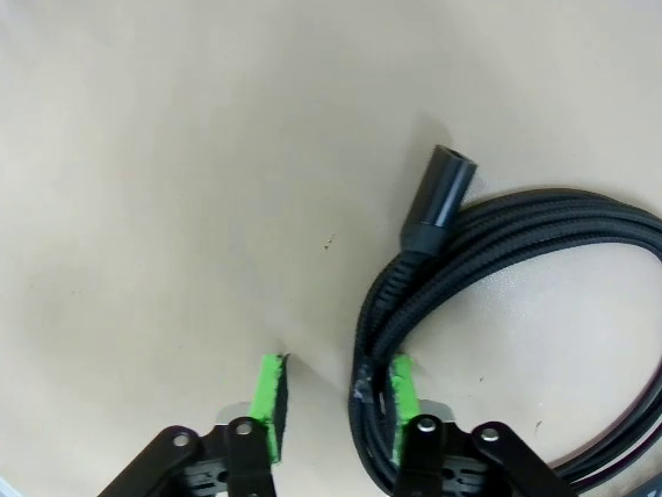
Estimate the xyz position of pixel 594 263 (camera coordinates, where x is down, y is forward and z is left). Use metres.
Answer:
(0.005, 0.135, -0.098)

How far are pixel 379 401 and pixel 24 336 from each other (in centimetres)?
18.1

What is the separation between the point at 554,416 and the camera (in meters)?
0.162

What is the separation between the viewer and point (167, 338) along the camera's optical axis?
6.44 inches

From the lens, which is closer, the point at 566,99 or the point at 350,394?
the point at 566,99

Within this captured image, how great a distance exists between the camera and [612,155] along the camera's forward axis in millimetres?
120

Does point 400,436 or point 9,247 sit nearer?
point 400,436

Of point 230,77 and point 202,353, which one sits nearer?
point 230,77

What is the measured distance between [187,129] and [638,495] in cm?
31.3

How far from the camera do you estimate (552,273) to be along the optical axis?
5.44 inches

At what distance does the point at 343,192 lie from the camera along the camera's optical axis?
135 mm

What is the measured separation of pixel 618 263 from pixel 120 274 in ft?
0.642

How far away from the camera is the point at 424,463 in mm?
93

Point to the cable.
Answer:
(526, 242)

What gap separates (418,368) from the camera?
0.517 ft

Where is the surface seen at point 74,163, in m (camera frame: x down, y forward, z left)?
(-0.034, 0.139, 0.099)

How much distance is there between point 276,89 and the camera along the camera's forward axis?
0.409ft

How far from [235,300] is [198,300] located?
1.5cm
